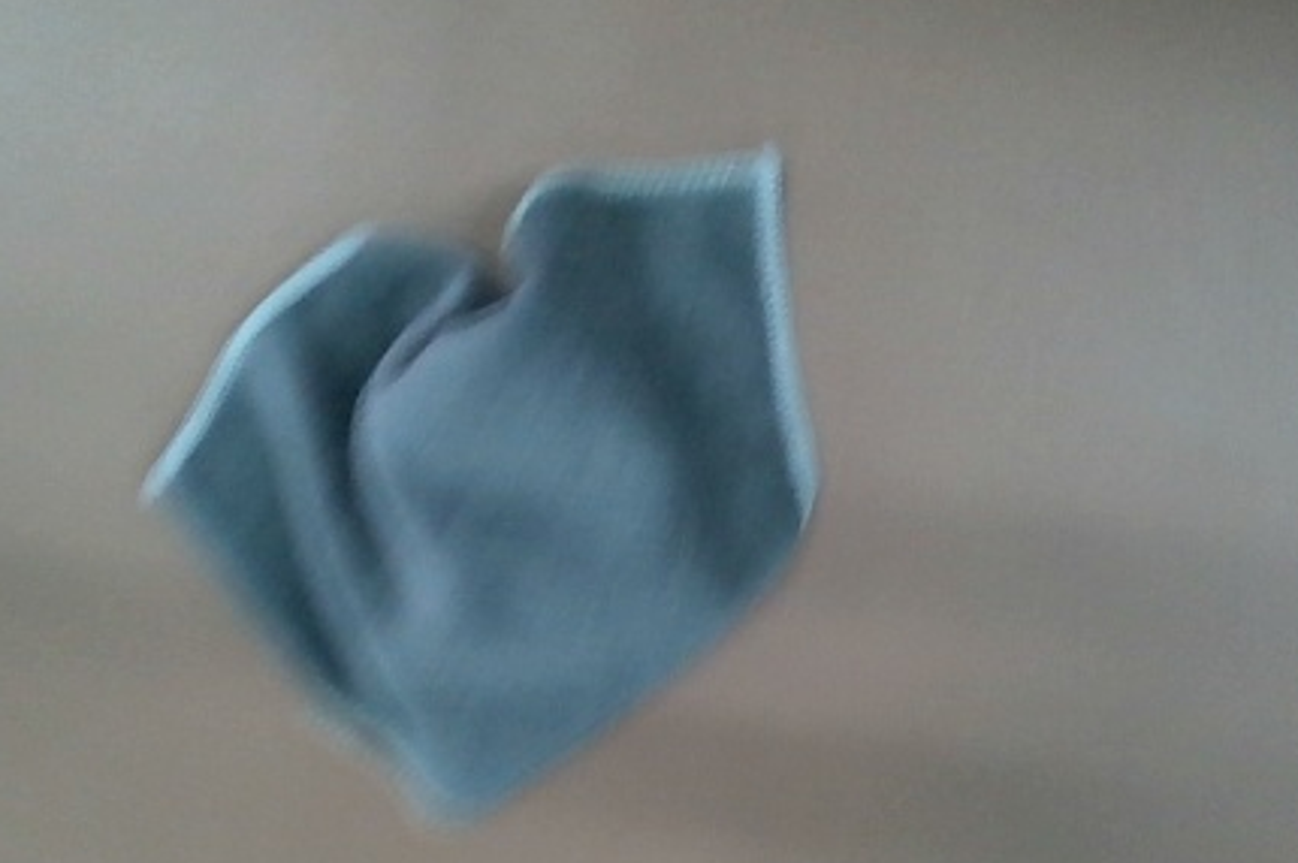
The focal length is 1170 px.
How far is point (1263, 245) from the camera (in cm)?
36.7
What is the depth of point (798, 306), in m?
0.37
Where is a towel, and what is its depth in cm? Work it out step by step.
Location: (487, 496)
Edge pixels: (273, 647), (784, 232)
Apparent size = √((784 - 273)² + (647 - 232)²) = 658 px
Real size ≈ 21.1 cm
Distance from the camera = focal length × real size / apparent size = 1170 × 21.1 / 658 = 37.5 cm
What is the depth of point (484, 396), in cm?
34.7
